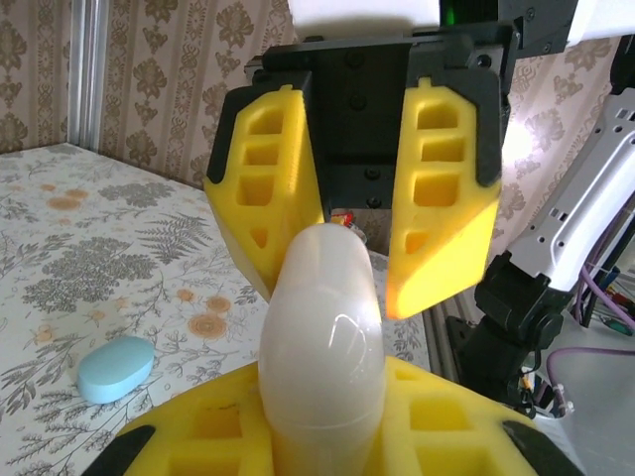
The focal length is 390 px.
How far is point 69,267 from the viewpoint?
42.2 cm

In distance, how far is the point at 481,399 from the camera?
6.8 centimetres

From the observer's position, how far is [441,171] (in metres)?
0.096

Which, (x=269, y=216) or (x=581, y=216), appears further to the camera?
(x=581, y=216)

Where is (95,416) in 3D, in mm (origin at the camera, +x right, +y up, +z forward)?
(-167, -131, 283)

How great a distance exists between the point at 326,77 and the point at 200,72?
662 mm

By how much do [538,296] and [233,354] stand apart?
12.24 inches

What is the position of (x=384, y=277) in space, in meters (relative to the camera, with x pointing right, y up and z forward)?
(0.104, -0.063, 0.633)

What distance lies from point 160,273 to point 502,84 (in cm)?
42.9

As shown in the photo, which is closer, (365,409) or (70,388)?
(365,409)

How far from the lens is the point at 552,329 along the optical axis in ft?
1.330

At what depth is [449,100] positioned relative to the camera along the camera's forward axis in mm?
105

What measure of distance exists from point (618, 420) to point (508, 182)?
1.242 feet

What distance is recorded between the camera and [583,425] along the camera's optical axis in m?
0.453

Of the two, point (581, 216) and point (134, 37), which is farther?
point (134, 37)

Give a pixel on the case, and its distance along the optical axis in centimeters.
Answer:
(323, 337), 5.8 centimeters

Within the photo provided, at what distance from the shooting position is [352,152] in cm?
15.2

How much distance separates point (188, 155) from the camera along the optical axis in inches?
30.22
